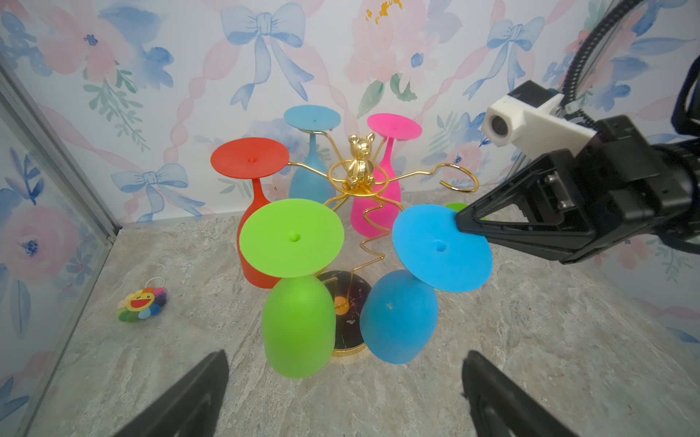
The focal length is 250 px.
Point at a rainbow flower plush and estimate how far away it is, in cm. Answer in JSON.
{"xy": [144, 302], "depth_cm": 43.2}
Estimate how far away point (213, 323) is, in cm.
43.6
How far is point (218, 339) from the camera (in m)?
0.418
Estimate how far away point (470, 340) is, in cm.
46.0
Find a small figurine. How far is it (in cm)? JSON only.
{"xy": [361, 170], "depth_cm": 25.8}
